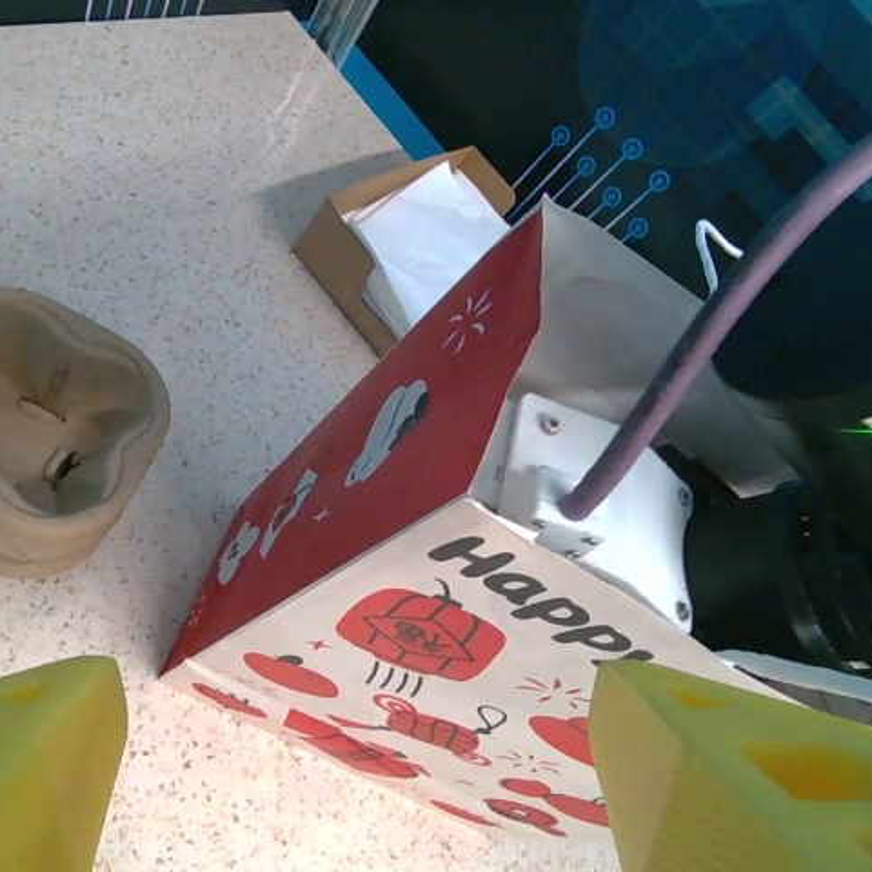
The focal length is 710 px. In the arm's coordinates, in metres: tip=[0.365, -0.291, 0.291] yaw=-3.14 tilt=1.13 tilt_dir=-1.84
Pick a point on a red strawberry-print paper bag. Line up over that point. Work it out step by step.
Red strawberry-print paper bag: at (376, 622)
Where the gripper would land: (40, 829)
Offset right in the picture ≈ 0.057 m
Offset up in the picture ≈ 0.046 m
Picture right, in the arm's axes = (cos(yaw), sin(yaw)) = (cos(-3.14), sin(-3.14)) = (-1.000, -0.002)
Picture up, in the arm's axes = (-sin(yaw), cos(yaw)) = (0.002, -1.000)
Move = offset right · picture right + offset up · picture up = 0.057 · (-1.000, -0.002) + 0.046 · (0.002, -1.000) = (-0.057, -0.046) m
Goal = tip + move = (0.365, -0.291) + (-0.057, -0.046) = (0.308, -0.337) m
Length of the move = √((-0.057)² + (-0.046)²) = 0.073 m
Lined up before moving (within 0.02 m)? 0.073 ≥ 0.02, so no
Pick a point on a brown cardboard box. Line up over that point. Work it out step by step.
Brown cardboard box: at (329, 246)
Where the gripper would land: (40, 829)
Offset right in the picture ≈ 0.103 m
Offset up in the picture ≈ 0.369 m
Picture right, in the arm's axes = (cos(yaw), sin(yaw)) = (cos(-3.14), sin(-3.14)) = (-1.000, -0.002)
Picture up, in the arm's axes = (-sin(yaw), cos(yaw)) = (0.002, -1.000)
Move = offset right · picture right + offset up · picture up = 0.103 · (-1.000, -0.002) + 0.369 · (0.002, -1.000) = (-0.102, -0.369) m
Goal = tip + move = (0.365, -0.291) + (-0.102, -0.369) = (0.263, -0.660) m
Length of the move = √((-0.102)² + (-0.369)²) = 0.383 m
Lined up before moving (within 0.02 m)? 0.383 ≥ 0.02, so no
